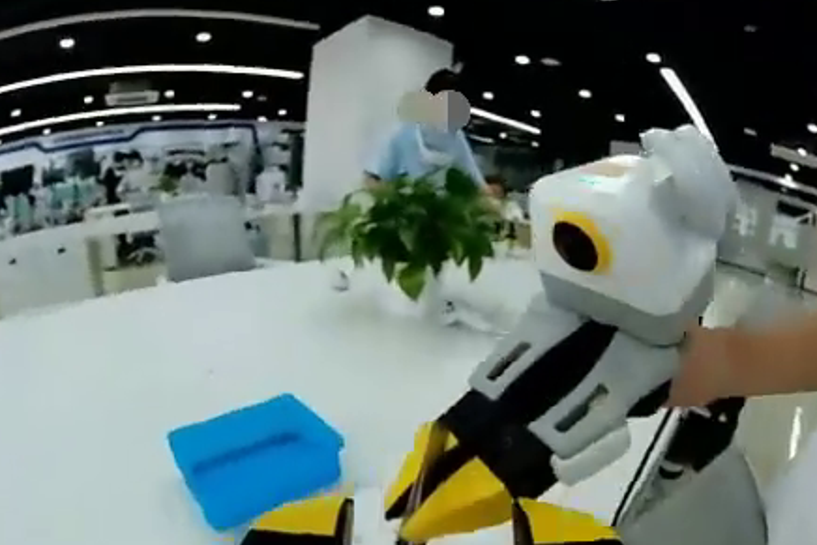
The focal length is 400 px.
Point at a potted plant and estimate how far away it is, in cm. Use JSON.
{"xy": [411, 225], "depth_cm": 74.0}
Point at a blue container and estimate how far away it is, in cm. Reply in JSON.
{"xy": [261, 457], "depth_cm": 40.0}
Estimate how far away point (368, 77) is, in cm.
285.4
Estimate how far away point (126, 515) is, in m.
0.27
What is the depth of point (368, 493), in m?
0.38
